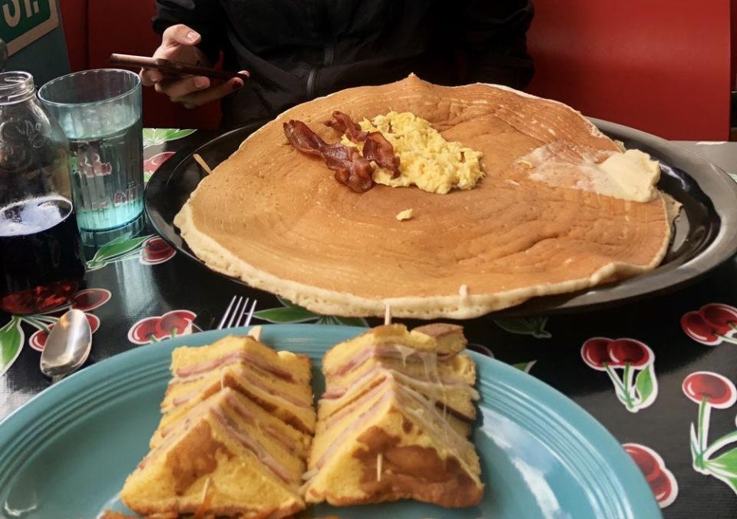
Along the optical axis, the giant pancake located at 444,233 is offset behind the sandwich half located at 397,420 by twenty-three centimetres.
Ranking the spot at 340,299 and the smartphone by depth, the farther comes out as the smartphone.
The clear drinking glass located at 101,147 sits ninety-four centimetres from the camera.
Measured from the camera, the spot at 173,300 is eighty-nine centimetres away.
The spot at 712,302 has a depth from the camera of eighty-seven centimetres.
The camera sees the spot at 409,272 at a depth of eighty-seven centimetres.
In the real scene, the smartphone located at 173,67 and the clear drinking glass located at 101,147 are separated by fourteen centimetres, point to point.
